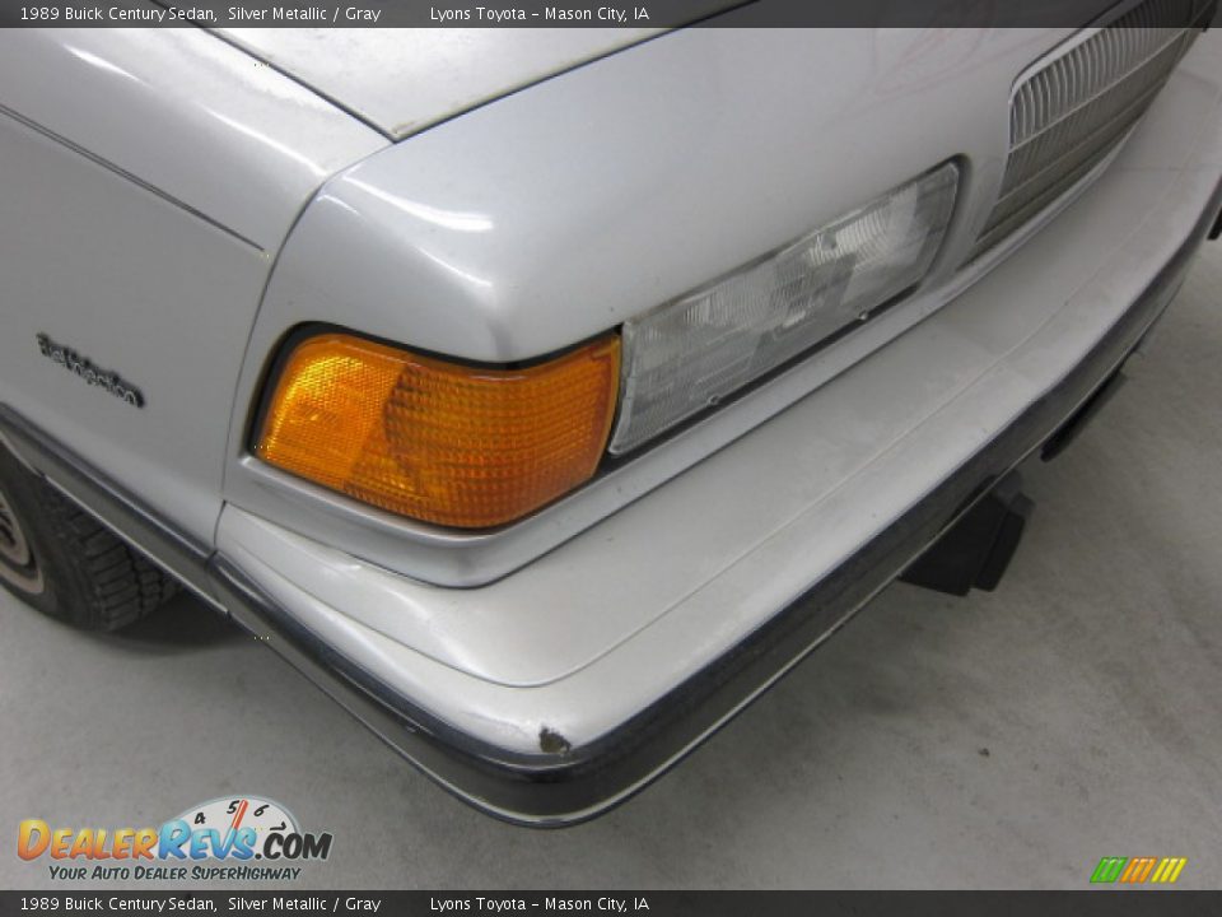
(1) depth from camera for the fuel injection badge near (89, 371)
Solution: 1.238 meters or so.
